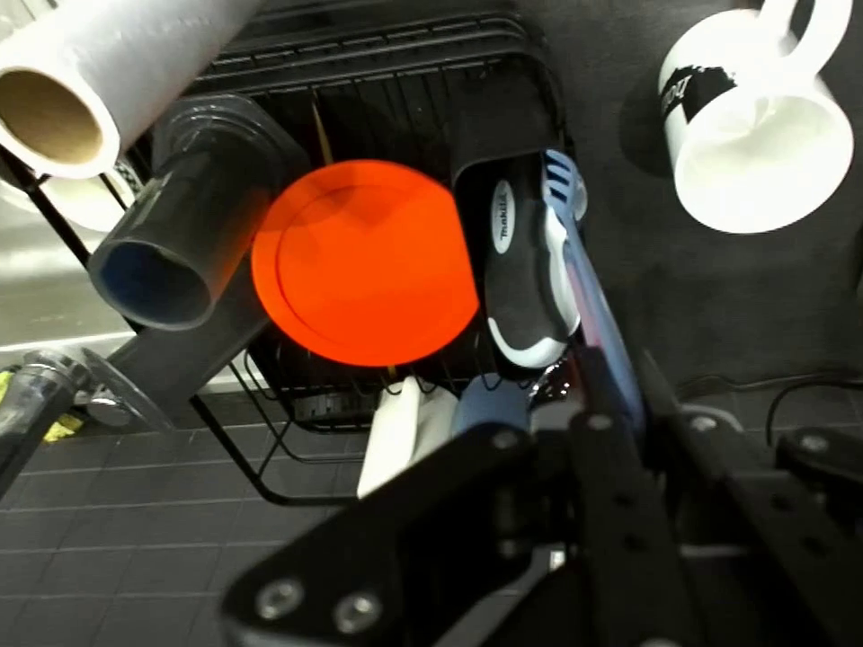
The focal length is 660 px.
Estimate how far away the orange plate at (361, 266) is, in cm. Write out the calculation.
True size ≈ 14.9 cm
Edge pixels: (337, 163), (383, 364)
Size in pixels = √((383 - 337)² + (364 - 163)²) = 206 px
Depth = focal length × true size / size in pixels = 660 × 14.9 / 206 = 47.7 cm
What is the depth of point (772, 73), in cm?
32.3
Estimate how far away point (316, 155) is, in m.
0.443
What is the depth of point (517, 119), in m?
0.321
